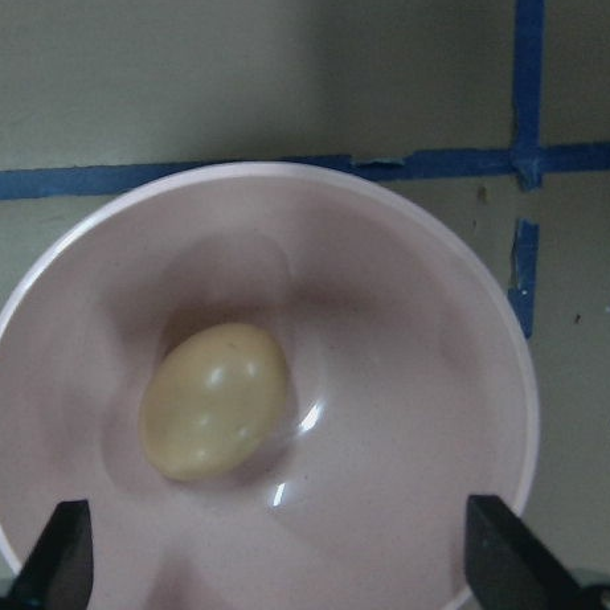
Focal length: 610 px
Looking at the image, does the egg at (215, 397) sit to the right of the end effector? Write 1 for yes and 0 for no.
0
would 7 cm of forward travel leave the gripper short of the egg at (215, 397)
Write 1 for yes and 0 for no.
0
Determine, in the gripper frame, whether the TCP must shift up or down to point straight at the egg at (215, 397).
up
